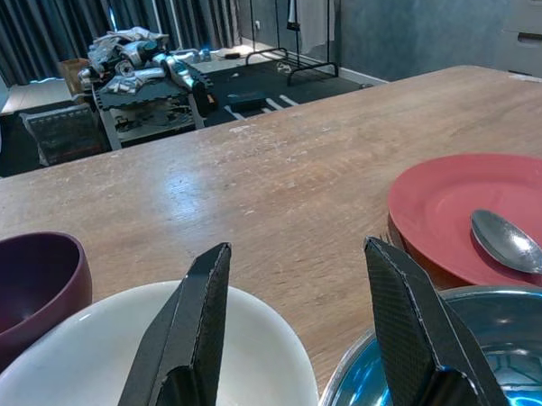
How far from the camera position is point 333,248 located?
0.991 feet

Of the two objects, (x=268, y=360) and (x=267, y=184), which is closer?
(x=268, y=360)

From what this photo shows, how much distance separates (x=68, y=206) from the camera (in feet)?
1.293

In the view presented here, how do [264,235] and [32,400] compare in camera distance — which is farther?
[264,235]

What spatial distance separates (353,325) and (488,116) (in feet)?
1.379

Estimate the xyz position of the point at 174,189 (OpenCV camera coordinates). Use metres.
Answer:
(-0.108, -0.015, 0.410)

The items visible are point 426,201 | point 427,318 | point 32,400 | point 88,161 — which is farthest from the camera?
point 88,161

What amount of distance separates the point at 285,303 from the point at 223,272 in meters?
0.168

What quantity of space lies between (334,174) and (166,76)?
1535 millimetres

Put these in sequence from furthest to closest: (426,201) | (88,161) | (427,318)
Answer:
(88,161), (426,201), (427,318)

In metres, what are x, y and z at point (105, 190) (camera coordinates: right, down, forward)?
(-0.192, -0.015, 0.420)

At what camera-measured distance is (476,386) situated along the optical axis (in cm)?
6.2

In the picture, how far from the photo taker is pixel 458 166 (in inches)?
14.37

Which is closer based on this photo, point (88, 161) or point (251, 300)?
point (251, 300)

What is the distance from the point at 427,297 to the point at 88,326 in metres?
0.182

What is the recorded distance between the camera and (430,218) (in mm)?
304

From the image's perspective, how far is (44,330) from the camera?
0.190m

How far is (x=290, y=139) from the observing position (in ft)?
1.646

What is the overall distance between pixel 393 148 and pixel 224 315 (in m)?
0.407

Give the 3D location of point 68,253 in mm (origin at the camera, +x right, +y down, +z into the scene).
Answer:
(-130, 32, 232)

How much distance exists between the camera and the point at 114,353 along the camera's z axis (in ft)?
0.646

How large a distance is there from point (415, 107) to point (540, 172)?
248 millimetres

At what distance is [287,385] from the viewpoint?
165 mm
